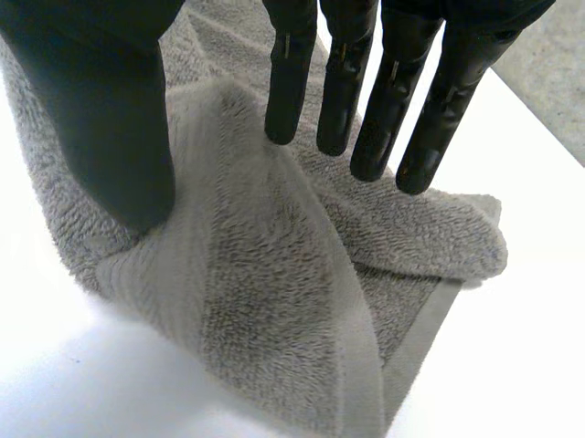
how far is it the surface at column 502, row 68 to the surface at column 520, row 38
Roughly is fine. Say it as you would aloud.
five centimetres
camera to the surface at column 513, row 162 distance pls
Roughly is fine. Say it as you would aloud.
forty-eight centimetres
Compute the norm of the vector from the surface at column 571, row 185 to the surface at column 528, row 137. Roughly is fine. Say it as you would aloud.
nine centimetres
